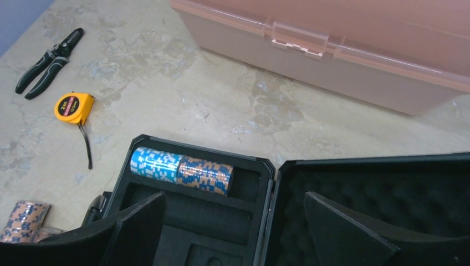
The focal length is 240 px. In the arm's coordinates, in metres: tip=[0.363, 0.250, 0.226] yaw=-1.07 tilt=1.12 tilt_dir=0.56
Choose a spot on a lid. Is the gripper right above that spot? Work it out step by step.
Lid: at (403, 37)
Where the gripper would land: (252, 213)
Error right in the image ≈ 0.170 m
Error up in the image ≈ 0.165 m
Image right, in the arm's axes = (cos(yaw), sin(yaw)) = (cos(-1.07), sin(-1.07)) = (0.480, -0.877)
Image up, in the arm's axes = (-sin(yaw), cos(yaw)) = (0.877, 0.480)
Move = error right × image right + error up × image up = 0.170 × (0.480, -0.877) + 0.165 × (0.877, 0.480) = (0.226, -0.070) m
New position = tip + move = (0.363, 0.250) + (0.226, -0.070) = (0.589, 0.180) m
Distance to move = √(0.226² + (-0.070)²) = 0.237 m
Lined up (within 0.02 m)? 0.237 ≥ 0.02, so no
